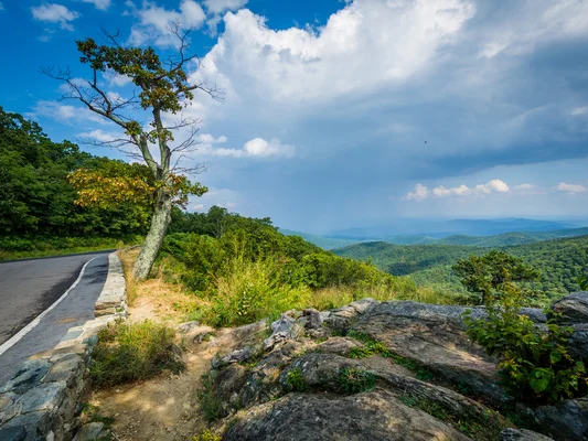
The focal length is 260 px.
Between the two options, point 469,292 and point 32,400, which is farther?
point 469,292

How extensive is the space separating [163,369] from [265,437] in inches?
129

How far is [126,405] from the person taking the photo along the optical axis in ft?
13.7

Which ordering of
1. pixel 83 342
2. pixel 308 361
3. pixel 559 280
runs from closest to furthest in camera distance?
pixel 308 361 → pixel 83 342 → pixel 559 280

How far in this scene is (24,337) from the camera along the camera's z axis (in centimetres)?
569

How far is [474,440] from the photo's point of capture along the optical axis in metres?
2.29

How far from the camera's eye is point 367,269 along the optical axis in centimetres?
1748

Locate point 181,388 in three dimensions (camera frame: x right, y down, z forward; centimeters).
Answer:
(-199, 301, 475)

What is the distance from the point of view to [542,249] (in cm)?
4892

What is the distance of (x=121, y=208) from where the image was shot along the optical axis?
35.8 m

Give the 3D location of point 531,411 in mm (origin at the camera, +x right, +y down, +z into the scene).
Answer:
(2369, 1913, 2502)

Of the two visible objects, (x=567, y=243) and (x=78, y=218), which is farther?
(x=567, y=243)

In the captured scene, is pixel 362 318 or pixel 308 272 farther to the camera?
pixel 308 272

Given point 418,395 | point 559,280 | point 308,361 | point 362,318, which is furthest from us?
point 559,280

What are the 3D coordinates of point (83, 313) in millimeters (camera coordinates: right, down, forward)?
(-5514, 2464, 7110)

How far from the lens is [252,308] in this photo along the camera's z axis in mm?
7293

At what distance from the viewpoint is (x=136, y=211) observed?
35.5 meters

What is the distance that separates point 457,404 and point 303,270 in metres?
10.8

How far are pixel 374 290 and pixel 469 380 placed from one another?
841 centimetres

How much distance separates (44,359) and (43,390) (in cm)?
92

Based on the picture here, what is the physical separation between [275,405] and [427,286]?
13070 mm

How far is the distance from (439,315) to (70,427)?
5.88 metres

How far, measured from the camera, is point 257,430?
2.83 meters
